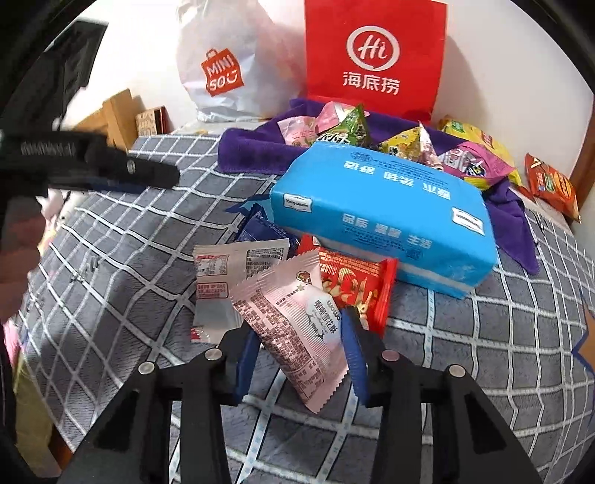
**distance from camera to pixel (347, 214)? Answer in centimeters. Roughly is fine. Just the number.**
13

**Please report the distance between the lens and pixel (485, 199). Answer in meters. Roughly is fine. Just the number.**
0.21

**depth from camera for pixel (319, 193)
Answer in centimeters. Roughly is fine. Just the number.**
14

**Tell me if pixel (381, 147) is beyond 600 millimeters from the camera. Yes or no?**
No.

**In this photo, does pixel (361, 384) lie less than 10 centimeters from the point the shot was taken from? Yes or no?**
Yes.

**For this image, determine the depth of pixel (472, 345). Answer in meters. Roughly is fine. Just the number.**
0.12

